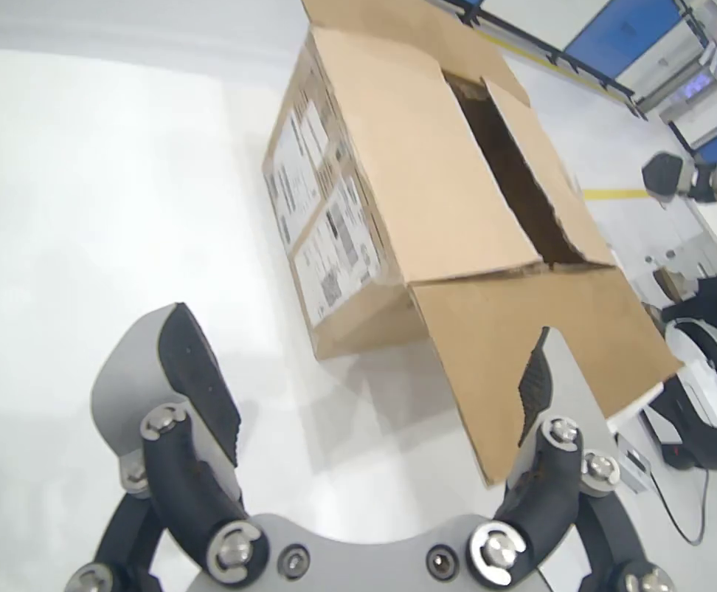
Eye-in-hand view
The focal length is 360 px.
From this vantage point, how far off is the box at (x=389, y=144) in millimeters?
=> 259 mm
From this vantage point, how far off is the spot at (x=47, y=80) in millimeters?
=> 329 mm
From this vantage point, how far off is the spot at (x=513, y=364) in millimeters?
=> 238 mm
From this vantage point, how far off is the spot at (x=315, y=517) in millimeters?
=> 284 mm
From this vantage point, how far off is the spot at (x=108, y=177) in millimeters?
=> 322 mm
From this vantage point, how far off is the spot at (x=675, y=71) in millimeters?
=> 4077 mm
